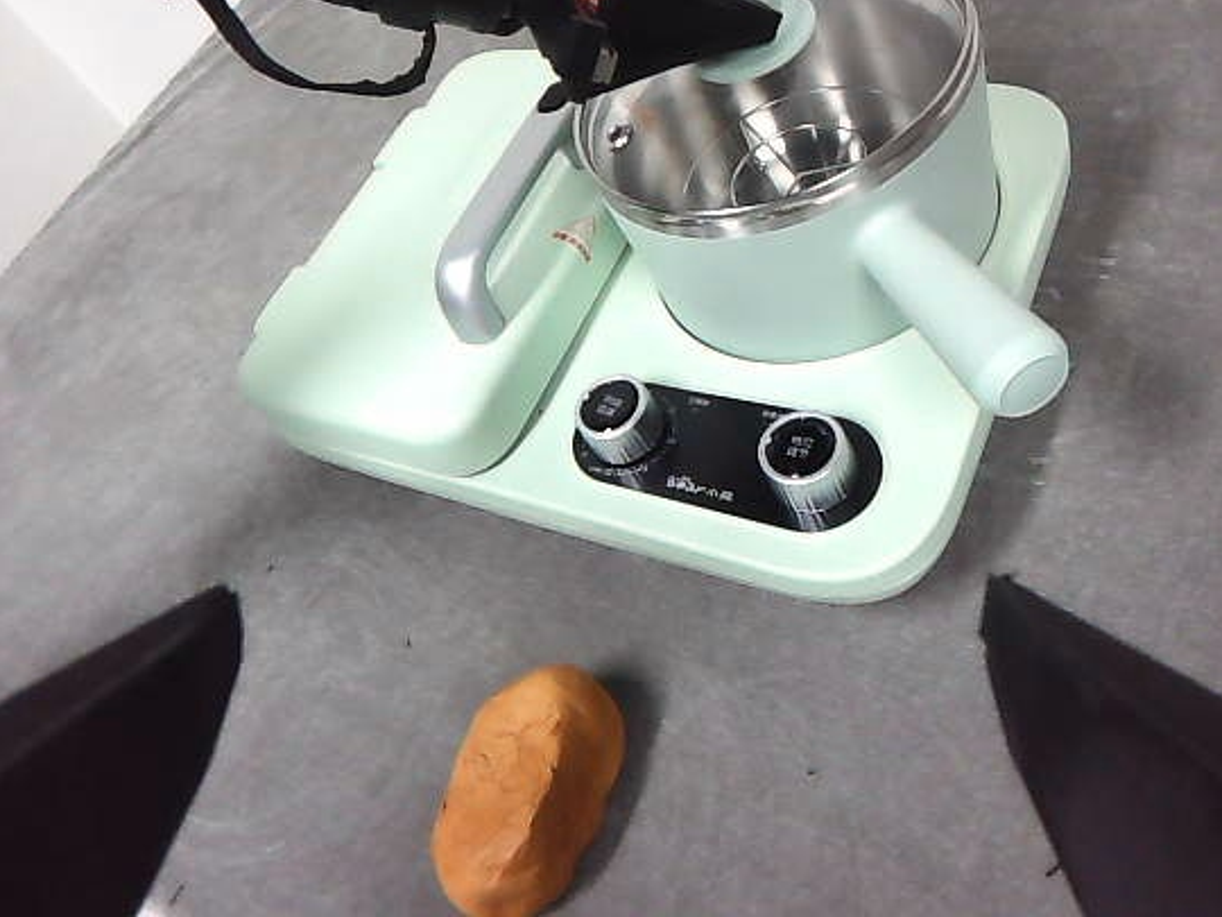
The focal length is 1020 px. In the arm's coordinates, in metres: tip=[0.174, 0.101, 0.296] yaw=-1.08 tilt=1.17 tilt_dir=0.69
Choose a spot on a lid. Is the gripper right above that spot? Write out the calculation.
Lid: pixel (786, 89)
Where the gripper would land: below the image
Offset right in the image: about 0.015 m
Offset up in the image: about 0.290 m
Image right, in the arm's axes = (cos(yaw), sin(yaw)) = (cos(-1.08), sin(-1.08)) = (0.471, -0.882)
Image up, in the arm's axes = (-sin(yaw), cos(yaw)) = (0.882, 0.471)
Move = offset right * image right + offset up * image up = 0.015 * (0.471, -0.882) + 0.290 * (0.882, 0.471) = (0.263, 0.123) m
Target = tip + move = (0.174, 0.101) + (0.263, 0.123) = (0.437, 0.224) m
Distance to move = sqrt(0.263^2 + 0.123^2) = 0.290 m
Lined up (within 0.02 m)? 0.290 >= 0.02, so no
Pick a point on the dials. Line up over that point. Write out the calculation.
Dials: pixel (621, 420)
Where the gripper would land: below the image
Offset right in the image: about -0.083 m
Offset up in the image: about 0.205 m
Image right, in the arm's axes = (cos(yaw), sin(yaw)) = (cos(-1.08), sin(-1.08)) = (0.471, -0.882)
Image up, in the arm's axes = (-sin(yaw), cos(yaw)) = (0.882, 0.471)
Move = offset right * image right + offset up * image up = -0.083 * (0.471, -0.882) + 0.205 * (0.882, 0.471) = (0.142, 0.170) m
Target = tip + move = (0.174, 0.101) + (0.142, 0.170) = (0.316, 0.271) m
Distance to move = sqrt(0.142^2 + 0.170^2) = 0.222 m
Lined up already (within 0.02 m)? 0.222 >= 0.02, so no
